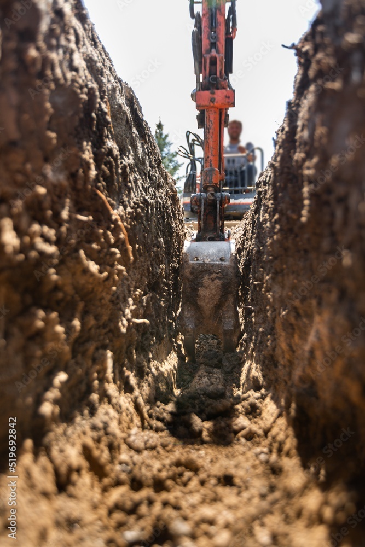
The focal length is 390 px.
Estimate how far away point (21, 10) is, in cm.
83.0
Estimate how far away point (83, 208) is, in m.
1.037
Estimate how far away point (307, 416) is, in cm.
94.5
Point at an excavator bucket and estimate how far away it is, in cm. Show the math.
Pixel: (209, 294)
Opposite edges: (194, 360), (210, 242)
Size in pixels = √((210 - 194)² + (360 - 242)²) = 119 px
Actual size ≈ 62.0 cm
Depth = focal length · actual size / size in pixels = 390 · 62.0 / 119 = 203.2 cm
